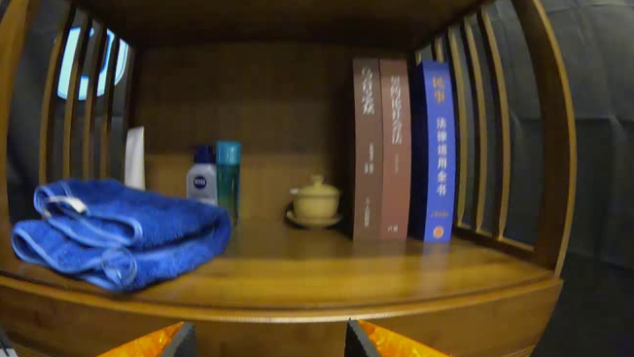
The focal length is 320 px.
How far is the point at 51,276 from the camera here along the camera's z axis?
187 millimetres

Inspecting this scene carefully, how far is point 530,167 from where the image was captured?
75.9 cm

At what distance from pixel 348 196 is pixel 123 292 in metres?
0.355

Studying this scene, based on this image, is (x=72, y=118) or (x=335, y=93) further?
(x=335, y=93)

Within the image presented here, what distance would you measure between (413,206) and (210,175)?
12.08 inches

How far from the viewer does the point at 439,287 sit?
0.781ft

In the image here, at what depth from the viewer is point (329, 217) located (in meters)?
0.470

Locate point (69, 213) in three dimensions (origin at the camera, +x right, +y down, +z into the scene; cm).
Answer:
(-22.9, 3.4, 23.0)

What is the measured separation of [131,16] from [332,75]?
1.203 ft

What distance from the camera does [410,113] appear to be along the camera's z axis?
0.406 meters

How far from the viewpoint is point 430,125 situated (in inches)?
15.53

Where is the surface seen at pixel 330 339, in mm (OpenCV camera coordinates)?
(13, 132, 203)

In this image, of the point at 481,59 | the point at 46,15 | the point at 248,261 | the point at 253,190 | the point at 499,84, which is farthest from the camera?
the point at 46,15

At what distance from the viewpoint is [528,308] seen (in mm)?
222

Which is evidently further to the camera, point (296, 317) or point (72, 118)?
point (72, 118)

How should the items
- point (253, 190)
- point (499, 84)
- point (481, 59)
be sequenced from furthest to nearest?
point (253, 190)
point (481, 59)
point (499, 84)

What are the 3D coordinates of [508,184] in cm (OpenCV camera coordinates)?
(23.4, 0.4, 33.8)

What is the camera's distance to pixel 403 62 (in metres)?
0.408

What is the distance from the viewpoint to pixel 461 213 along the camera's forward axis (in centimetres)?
44.1

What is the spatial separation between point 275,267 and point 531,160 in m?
0.821

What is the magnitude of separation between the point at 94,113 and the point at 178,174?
0.649 feet

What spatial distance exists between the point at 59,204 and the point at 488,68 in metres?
0.557

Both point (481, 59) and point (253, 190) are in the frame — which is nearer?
point (481, 59)
